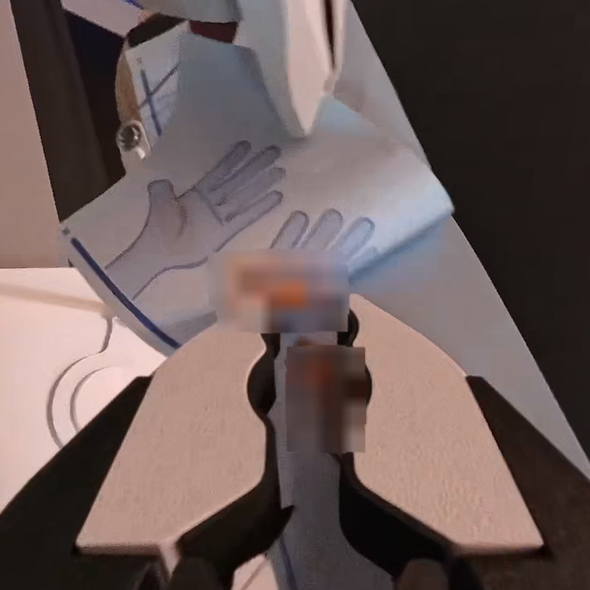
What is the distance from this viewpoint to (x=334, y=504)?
0.15 metres

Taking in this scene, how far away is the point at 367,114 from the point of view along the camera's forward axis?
0.610ft

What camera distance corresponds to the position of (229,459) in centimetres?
7.4

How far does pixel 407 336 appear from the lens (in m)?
0.11

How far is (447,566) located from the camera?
5.9 cm

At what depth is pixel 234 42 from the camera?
6.41 inches

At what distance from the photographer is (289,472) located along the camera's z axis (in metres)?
0.16

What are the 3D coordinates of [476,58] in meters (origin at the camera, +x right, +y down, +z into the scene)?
(0.072, -0.091, 0.179)

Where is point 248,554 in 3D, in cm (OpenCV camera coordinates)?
(-0.8, 4.5, 7.3)

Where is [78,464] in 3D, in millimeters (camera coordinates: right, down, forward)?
(-36, 29, 74)

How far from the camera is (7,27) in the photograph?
410 mm

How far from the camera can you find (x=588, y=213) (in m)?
0.16
